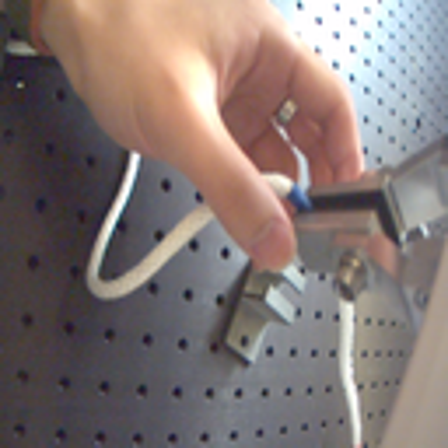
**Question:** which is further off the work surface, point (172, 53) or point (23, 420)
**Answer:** point (172, 53)

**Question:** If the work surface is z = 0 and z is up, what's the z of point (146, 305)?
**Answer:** 0.0 cm

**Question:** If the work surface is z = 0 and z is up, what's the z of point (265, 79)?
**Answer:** 8.3 cm

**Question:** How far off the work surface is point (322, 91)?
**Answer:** 9.8 cm

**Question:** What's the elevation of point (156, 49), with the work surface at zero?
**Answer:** 9.3 cm

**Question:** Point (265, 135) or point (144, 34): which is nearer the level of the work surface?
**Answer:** point (265, 135)

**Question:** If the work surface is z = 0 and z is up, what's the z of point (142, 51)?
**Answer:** 9.0 cm

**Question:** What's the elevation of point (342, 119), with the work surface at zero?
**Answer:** 10.1 cm

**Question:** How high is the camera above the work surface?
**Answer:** 21.3 cm

